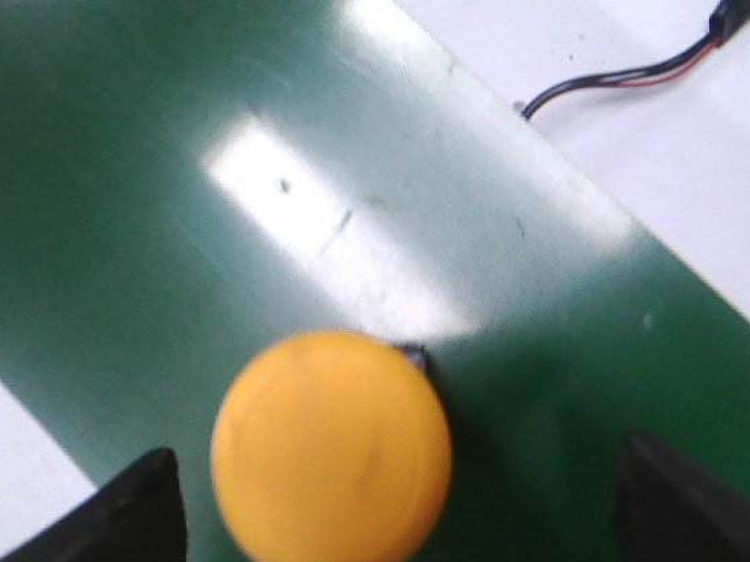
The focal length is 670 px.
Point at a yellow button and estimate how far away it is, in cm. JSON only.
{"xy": [332, 444], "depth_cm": 10.4}
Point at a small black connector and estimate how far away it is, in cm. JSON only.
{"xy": [720, 21], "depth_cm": 24.6}
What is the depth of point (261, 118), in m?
0.185
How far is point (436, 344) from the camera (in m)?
0.176
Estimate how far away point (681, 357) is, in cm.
17.2
